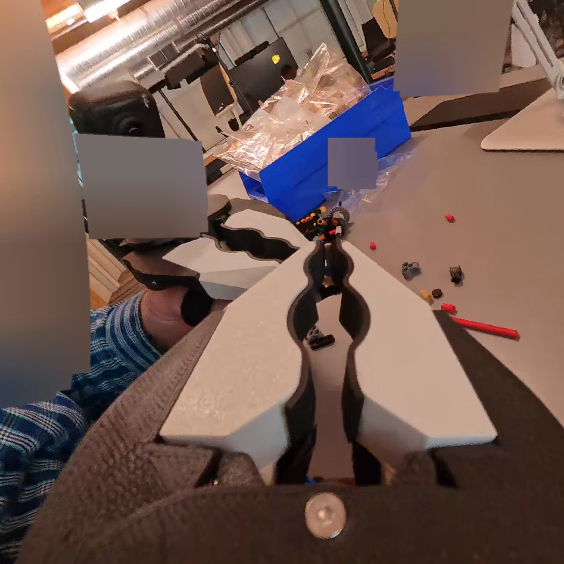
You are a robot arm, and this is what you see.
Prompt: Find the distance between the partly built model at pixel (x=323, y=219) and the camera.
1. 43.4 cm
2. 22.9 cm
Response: 1

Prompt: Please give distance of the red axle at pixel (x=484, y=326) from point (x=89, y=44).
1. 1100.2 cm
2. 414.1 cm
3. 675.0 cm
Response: 3

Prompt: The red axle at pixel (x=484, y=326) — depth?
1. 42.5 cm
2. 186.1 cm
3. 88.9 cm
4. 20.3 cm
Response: 4

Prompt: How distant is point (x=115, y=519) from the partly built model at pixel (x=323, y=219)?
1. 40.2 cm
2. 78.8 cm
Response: 1

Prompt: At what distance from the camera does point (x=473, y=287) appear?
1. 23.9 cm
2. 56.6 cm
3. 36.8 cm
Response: 1

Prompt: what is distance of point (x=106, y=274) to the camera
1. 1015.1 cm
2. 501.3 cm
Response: 2

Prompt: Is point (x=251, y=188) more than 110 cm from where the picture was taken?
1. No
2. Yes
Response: 1

